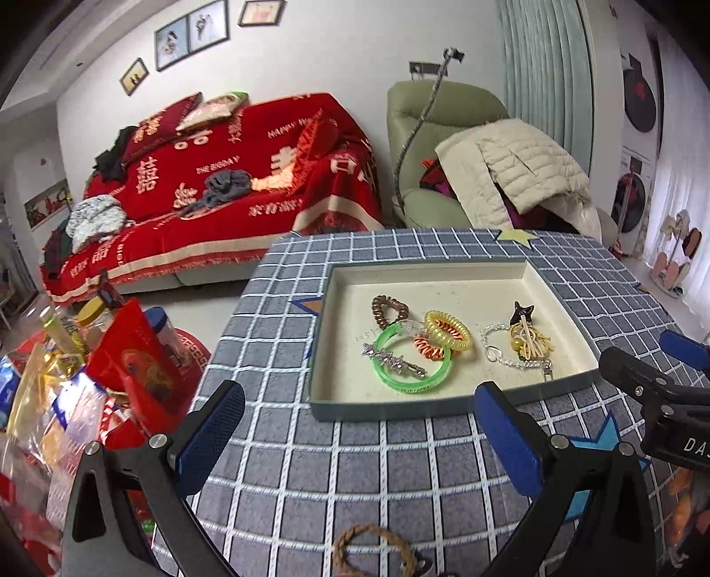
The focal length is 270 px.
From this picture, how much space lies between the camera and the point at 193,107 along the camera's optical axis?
4.145ft

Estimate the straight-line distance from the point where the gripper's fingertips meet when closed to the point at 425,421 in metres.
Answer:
0.122

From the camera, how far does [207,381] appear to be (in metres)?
0.258

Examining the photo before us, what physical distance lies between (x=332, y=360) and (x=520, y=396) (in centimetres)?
18.4

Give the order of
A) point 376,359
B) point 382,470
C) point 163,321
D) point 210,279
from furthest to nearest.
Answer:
point 210,279, point 163,321, point 376,359, point 382,470

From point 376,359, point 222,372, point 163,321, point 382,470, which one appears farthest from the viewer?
point 163,321

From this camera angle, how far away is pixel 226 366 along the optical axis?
0.906 ft

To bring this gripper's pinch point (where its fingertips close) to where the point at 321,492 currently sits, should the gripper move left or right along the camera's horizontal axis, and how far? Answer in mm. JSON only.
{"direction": "left", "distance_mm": 27}

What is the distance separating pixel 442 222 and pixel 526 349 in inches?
21.58

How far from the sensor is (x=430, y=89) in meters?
1.021

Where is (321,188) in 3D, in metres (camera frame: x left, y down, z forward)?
(0.128, -0.406, 0.902)

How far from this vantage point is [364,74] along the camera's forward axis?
1.280m

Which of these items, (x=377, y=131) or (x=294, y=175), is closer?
(x=294, y=175)

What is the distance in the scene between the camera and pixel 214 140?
1301 millimetres

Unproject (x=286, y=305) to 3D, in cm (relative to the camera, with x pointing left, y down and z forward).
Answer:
(9.4, 0.2, 35.5)

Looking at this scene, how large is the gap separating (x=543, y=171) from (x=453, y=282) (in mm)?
557

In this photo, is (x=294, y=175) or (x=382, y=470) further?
(x=294, y=175)

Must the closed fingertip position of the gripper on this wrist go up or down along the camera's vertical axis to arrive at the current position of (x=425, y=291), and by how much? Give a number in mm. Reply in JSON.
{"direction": "up", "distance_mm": 51}

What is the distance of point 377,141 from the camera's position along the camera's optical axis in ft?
4.971

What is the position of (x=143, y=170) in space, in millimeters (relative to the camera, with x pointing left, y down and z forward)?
(1541, -957, 1336)

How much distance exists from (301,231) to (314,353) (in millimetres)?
786

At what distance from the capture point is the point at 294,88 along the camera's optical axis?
1.332 meters

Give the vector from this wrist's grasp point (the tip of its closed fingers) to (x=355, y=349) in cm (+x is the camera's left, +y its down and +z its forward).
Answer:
(0.2, 1.3, 15.4)

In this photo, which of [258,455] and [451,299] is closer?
[258,455]

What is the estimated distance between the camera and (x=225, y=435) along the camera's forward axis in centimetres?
8.2

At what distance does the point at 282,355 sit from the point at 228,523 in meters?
0.185

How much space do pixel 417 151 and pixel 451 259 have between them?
980 millimetres
